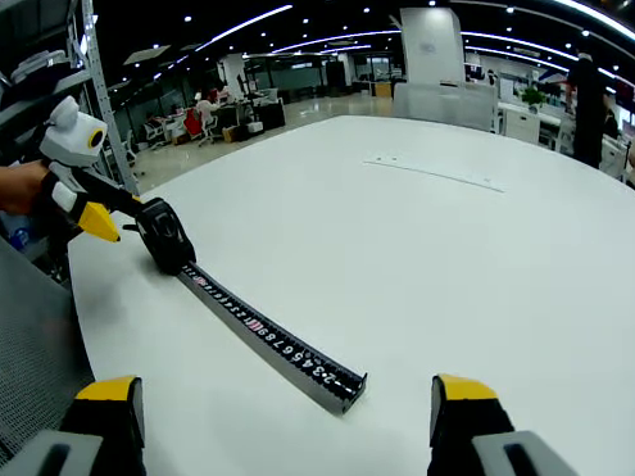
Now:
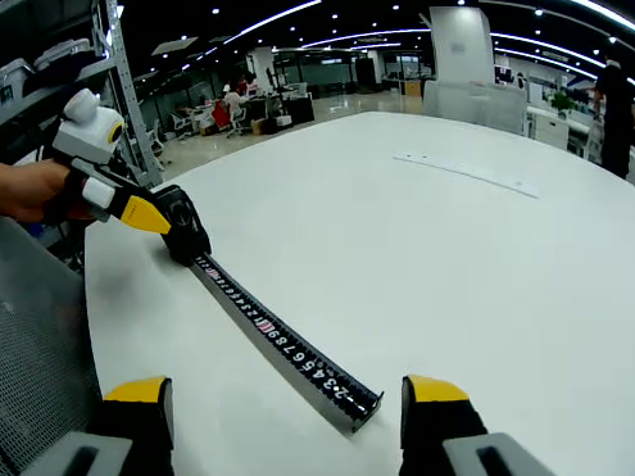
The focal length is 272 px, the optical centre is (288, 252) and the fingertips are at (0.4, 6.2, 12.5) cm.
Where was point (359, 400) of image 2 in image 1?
[346, 383]
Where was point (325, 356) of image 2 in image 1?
[311, 347]
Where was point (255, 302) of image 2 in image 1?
[243, 304]
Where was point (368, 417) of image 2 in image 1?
[356, 397]
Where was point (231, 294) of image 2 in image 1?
[219, 298]
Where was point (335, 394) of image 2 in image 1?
[324, 380]
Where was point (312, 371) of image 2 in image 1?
[301, 361]
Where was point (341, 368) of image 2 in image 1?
[327, 357]
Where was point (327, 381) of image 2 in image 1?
[316, 369]
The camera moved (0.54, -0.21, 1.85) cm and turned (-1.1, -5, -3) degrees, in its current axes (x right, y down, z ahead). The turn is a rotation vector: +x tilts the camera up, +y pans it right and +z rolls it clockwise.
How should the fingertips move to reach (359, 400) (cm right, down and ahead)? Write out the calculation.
Match in image 1: (346, 383)
Lens distortion: too large to triangulate
Estimated depth ≈ 13.6 cm
Right of the camera ≈ 4.1 cm
Down from the camera ≈ 8.5 cm
From the fingertips = (right, down, depth) - fingertips = (4.1, 8.5, 13.6) - (0.4, 6.2, 12.5) = (3.7, 2.3, 1.1) cm
Between the fingers? no
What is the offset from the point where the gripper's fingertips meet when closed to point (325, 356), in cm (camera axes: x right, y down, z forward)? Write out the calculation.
Match in image 1: (311, 347)
Lens distortion: too large to triangulate
Estimated depth ≈ 16.9 cm
Right of the camera ≈ 2.4 cm
Down from the camera ≈ 6.9 cm
From the fingertips = (right, down, depth) - fingertips = (2.4, 6.9, 16.9) - (0.4, 6.2, 12.5) = (2.0, 0.7, 4.4) cm
Between the fingers? no
